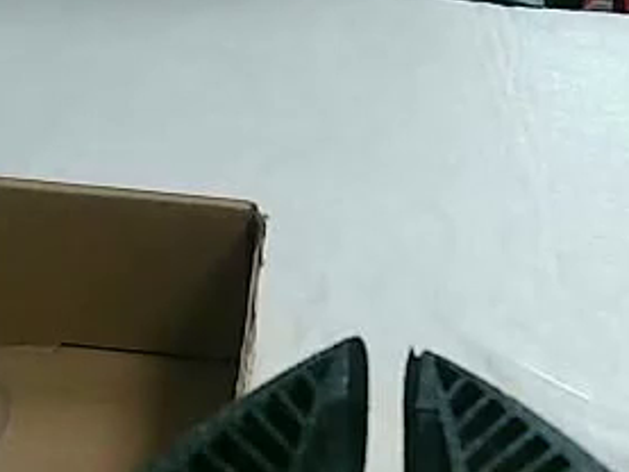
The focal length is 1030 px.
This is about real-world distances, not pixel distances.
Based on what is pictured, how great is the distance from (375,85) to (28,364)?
196 millimetres

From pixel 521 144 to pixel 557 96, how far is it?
0.041 metres

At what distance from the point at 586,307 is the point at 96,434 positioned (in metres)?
0.160

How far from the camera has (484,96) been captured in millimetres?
434

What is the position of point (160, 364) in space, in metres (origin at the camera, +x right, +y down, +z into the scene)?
(-0.046, 0.039, 0.317)

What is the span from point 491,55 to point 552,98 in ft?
0.135

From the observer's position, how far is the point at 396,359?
0.320 meters

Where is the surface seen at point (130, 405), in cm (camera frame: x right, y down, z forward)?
(-5.3, 4.9, 30.6)

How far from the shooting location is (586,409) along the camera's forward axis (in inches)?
11.94

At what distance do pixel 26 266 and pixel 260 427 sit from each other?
19.1cm

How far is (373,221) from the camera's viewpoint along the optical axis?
1.220 ft

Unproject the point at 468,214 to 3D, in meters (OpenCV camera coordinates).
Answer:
(0.057, -0.008, 0.375)

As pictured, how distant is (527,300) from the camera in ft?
1.116

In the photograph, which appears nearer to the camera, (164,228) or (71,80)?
(164,228)

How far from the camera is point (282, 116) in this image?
1.388 feet

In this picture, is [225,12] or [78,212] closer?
[78,212]

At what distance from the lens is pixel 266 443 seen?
11.9cm

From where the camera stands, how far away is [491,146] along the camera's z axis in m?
0.407

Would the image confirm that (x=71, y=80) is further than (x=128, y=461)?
Yes

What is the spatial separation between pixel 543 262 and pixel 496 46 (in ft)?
0.485

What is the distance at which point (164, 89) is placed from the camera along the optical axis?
17.22 inches
